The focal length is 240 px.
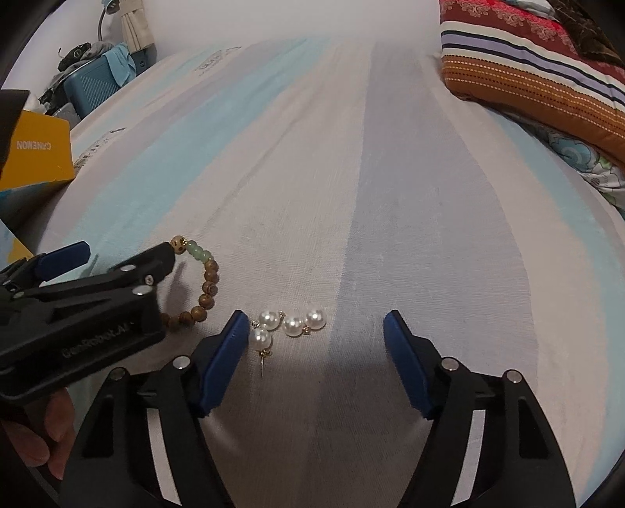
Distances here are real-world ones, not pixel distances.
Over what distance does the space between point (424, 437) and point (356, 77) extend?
0.561 m

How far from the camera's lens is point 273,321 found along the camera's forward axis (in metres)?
0.119

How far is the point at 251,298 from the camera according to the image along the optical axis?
5.13 inches

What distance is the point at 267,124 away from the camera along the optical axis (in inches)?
10.32

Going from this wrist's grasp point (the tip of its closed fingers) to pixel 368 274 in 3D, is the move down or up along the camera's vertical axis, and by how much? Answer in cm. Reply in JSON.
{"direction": "up", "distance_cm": 2.4}

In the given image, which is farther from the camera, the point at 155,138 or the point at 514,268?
the point at 155,138

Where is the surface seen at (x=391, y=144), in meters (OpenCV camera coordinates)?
(0.080, -0.122, 0.238)

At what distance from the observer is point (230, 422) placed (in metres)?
0.092

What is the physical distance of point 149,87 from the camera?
50.0 cm

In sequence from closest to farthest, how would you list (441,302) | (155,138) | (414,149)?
1. (441,302)
2. (414,149)
3. (155,138)

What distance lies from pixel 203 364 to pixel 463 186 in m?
0.246

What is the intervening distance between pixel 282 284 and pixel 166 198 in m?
0.142

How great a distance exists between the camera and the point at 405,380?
3.19 inches

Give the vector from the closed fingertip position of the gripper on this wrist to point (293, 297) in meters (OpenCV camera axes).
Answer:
(-0.015, -0.013, 0.002)

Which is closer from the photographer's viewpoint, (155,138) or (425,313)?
(425,313)

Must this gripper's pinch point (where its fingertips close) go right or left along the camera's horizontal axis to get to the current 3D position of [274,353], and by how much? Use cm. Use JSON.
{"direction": "left", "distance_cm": 2.4}

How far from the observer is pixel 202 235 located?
0.510 ft

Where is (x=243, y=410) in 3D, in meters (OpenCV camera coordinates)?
(-0.037, 0.077, 0.096)

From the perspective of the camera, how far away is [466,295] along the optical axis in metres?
0.133

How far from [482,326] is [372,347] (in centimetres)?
7.5

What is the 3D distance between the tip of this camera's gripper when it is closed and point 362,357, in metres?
0.031

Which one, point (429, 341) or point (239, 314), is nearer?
point (429, 341)

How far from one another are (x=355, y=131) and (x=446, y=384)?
10.41 inches

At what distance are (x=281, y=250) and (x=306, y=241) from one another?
17 millimetres

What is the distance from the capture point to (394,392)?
0.336 ft

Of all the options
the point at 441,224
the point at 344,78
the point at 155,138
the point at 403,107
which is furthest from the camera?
the point at 344,78

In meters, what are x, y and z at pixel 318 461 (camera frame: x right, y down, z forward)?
(0.000, 0.098, 0.083)
